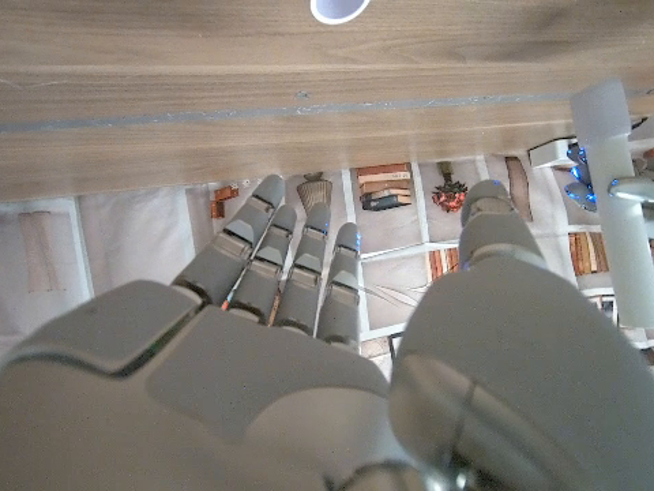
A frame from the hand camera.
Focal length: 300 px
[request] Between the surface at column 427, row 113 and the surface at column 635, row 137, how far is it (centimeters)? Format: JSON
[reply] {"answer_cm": 72.6}
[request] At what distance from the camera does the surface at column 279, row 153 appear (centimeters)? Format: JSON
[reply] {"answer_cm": 49.1}
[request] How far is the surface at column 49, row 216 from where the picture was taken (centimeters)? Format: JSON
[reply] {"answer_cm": 51.2}
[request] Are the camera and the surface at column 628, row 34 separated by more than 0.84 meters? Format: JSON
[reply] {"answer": false}
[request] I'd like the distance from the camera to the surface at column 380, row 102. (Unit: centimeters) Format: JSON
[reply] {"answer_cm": 38.7}
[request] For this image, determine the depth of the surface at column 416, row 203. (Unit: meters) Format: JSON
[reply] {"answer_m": 0.700}
